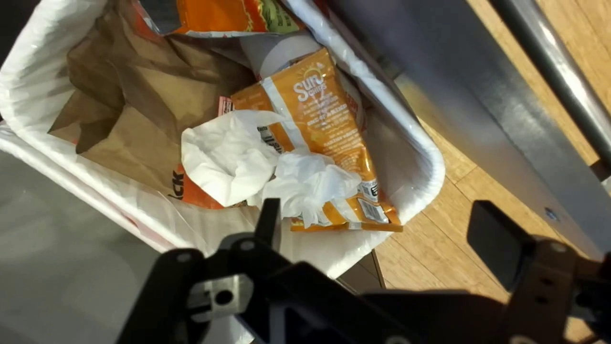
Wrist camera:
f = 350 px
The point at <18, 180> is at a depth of 33 centimeters.
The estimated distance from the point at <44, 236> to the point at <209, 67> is 21 centimeters.
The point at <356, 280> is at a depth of 79 centimeters.
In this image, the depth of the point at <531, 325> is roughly 7 centimeters.
